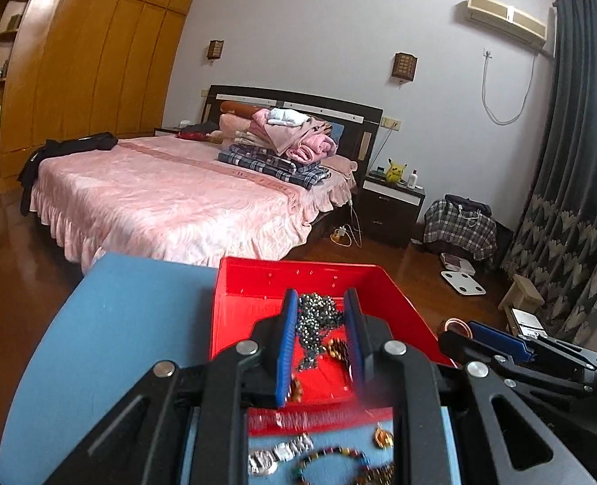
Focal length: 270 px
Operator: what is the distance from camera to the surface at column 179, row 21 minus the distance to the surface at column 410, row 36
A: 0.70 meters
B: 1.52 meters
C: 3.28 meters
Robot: A: 0.70 meters
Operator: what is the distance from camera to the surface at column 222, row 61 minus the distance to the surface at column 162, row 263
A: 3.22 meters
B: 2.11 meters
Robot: B: 2.11 meters
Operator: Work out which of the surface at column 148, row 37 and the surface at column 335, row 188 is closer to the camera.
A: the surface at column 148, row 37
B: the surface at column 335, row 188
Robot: B: the surface at column 335, row 188
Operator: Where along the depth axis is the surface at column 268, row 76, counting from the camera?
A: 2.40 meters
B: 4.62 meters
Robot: A: 2.40 meters
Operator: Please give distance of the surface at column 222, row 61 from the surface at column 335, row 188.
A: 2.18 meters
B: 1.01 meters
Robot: A: 2.18 meters
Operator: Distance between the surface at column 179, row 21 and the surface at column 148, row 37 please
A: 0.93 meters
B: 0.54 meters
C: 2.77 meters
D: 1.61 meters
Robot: B: 0.54 meters
